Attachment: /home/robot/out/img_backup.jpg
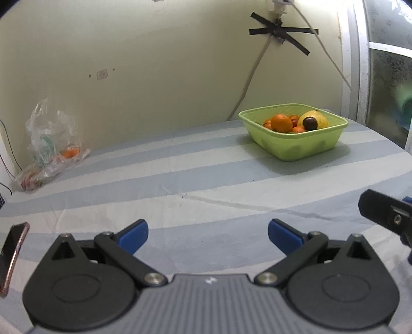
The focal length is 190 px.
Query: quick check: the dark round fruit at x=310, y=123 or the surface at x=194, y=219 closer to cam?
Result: The surface at x=194, y=219
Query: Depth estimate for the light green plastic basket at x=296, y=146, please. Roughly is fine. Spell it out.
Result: Eleven inches
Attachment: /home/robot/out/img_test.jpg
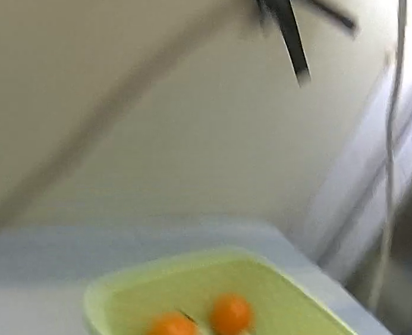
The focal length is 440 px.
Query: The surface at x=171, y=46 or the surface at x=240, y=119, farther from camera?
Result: The surface at x=240, y=119
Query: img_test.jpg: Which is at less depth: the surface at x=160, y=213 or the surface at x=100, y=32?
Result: The surface at x=100, y=32
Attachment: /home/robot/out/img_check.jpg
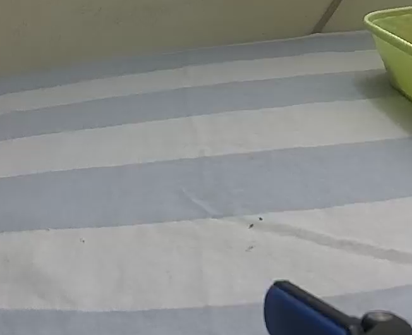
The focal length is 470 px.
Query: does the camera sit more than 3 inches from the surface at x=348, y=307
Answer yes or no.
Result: Yes
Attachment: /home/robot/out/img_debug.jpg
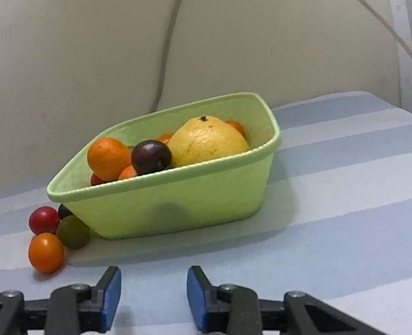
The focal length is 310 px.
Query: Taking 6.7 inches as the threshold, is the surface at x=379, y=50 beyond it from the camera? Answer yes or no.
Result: Yes
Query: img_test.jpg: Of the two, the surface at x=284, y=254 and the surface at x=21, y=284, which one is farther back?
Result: The surface at x=284, y=254
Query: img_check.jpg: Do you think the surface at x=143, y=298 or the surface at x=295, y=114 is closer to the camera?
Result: The surface at x=143, y=298
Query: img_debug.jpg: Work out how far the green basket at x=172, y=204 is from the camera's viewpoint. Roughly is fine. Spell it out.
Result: Eight inches
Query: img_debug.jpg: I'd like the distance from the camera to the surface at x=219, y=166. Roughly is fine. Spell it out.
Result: Seven inches
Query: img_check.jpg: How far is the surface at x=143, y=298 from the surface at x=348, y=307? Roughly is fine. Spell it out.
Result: Four inches
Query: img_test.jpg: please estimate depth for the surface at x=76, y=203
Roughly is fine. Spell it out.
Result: Thirteen inches
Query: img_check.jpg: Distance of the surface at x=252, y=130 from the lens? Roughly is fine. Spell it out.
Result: Fourteen inches
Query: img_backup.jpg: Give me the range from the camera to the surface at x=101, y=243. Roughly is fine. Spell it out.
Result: Three inches
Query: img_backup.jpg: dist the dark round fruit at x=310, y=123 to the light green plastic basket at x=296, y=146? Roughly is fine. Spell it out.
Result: Two inches
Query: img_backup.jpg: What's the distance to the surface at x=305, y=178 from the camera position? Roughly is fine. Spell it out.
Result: Ten inches
